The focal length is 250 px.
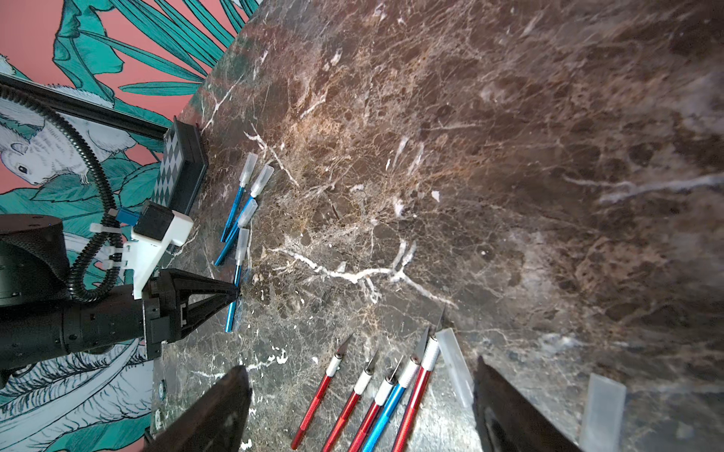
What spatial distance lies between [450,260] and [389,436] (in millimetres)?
131

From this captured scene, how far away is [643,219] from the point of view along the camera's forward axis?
0.373 ft

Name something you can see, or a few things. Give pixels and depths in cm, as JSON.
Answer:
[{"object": "loose caps", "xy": [455, 364], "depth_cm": 15.2}]

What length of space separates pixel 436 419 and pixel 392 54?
0.258 metres

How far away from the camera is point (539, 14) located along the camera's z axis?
145 mm

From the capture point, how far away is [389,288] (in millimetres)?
197

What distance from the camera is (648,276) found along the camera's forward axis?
0.366 ft

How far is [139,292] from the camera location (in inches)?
10.23

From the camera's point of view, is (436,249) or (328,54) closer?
(436,249)

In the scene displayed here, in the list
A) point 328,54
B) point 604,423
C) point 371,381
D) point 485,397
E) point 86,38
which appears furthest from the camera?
point 86,38

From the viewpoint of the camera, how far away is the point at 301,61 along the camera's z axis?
295 mm

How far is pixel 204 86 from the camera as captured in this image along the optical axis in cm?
50.7

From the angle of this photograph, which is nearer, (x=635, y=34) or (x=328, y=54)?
(x=635, y=34)

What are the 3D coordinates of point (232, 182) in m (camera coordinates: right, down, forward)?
(-0.196, -0.073, 0.395)

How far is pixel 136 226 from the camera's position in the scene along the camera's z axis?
0.256 metres

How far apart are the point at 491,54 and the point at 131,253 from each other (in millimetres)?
358

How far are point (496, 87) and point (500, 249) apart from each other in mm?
94

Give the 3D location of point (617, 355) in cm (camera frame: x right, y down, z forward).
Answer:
(11.9, 5.3, 11.6)
